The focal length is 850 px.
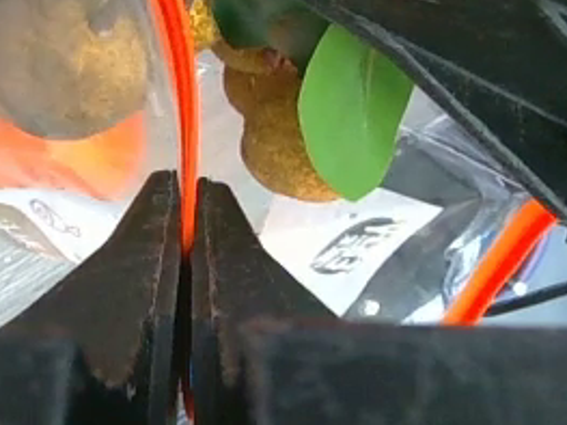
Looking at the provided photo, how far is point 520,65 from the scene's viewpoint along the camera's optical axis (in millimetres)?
131

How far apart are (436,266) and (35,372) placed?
1.653 ft

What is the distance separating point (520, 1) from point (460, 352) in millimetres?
88

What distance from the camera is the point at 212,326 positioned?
8.3cm

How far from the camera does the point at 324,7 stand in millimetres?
123

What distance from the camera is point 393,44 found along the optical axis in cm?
12.7

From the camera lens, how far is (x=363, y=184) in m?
0.15

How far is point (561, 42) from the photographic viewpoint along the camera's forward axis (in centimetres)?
12.2

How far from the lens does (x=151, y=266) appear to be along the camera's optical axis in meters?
0.10

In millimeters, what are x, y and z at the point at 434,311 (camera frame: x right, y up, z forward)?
(91, -59, 540)

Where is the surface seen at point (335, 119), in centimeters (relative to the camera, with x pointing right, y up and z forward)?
(0.9, 1.6, 14.2)

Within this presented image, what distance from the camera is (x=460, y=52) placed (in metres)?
0.13

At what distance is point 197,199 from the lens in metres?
0.13

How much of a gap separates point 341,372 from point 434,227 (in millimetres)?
491

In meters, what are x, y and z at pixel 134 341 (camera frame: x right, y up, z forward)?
(-0.014, -0.012, 0.078)
